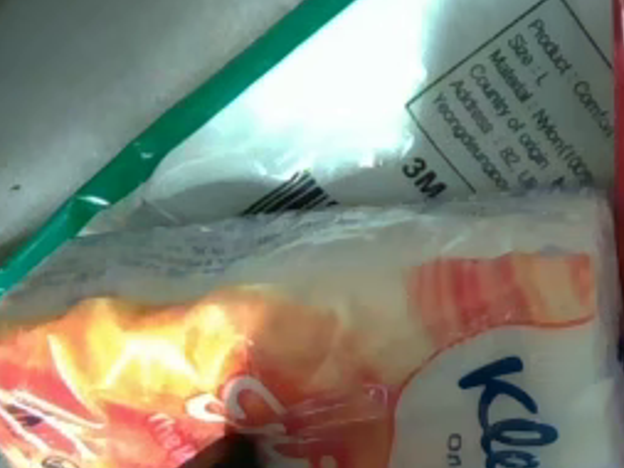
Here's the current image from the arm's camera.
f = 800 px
What's the distance to the orange Kleenex tissue pack seen at (x=501, y=419) from the camera position? I need it in centimetres.
Answer: Depth: 7.9 cm.
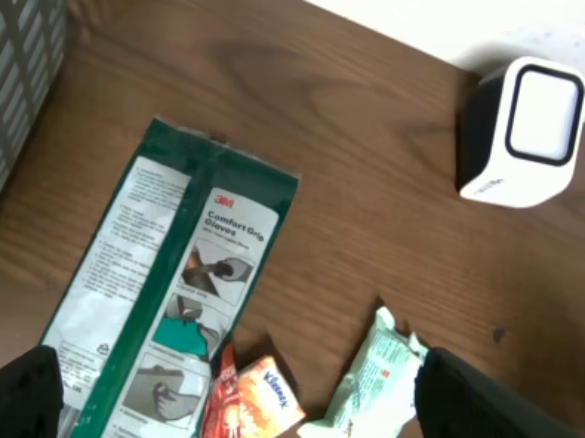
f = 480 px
What's the distance to the scanner seen at (x=523, y=135) from the camera position? I need it in centimetres.
Answer: Depth: 45.3 cm.
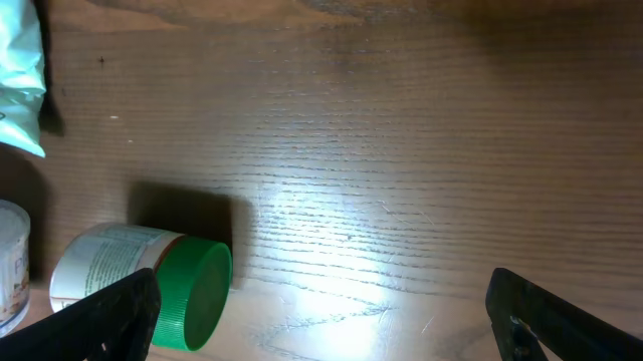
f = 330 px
What's the distance to the bottle seen at (x=123, y=258) from the camera position? I need it in centimetres.
Answer: Depth: 18.1 cm.
